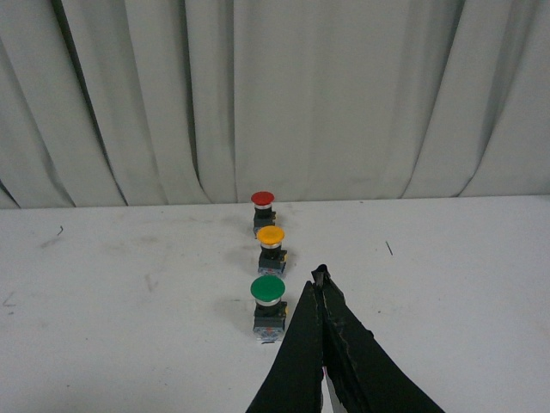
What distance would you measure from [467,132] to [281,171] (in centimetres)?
33.9

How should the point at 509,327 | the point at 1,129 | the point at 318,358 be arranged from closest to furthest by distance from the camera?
1. the point at 318,358
2. the point at 509,327
3. the point at 1,129

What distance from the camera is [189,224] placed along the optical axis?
2.109 feet

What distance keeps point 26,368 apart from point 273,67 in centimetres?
51.7

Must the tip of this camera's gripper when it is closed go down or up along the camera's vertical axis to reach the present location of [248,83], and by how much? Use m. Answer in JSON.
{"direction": "up", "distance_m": 0.227}

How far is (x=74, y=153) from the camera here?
634 millimetres

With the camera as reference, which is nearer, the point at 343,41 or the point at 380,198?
the point at 343,41

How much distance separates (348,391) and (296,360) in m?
0.012

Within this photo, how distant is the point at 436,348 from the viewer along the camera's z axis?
1.293 ft

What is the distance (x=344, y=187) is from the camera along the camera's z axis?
680 millimetres

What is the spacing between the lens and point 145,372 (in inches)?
14.91

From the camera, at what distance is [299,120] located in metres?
0.590

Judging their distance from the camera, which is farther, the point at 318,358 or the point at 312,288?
the point at 312,288

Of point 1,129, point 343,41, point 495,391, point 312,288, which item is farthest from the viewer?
point 1,129

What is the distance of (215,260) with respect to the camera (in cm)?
55.0

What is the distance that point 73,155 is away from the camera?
63.6cm

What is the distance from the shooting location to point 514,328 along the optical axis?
0.415m

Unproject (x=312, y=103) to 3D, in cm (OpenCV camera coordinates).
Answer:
(6.2, -18.0, 57.5)

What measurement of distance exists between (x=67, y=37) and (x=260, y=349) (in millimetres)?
561

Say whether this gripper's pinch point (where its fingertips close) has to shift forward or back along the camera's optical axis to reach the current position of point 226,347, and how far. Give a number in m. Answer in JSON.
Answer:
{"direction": "forward", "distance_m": 0.303}

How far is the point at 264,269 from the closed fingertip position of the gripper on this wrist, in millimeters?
401

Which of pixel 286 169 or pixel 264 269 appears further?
pixel 286 169

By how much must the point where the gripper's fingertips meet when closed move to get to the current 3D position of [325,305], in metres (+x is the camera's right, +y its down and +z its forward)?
(0.005, 0.001, -0.016)

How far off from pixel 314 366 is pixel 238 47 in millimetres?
522

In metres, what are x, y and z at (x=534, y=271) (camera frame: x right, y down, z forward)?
(0.384, 0.090, 0.503)

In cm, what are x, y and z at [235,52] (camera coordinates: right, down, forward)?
(-5.9, -23.7, 51.1)

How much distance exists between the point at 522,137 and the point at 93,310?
0.754 m
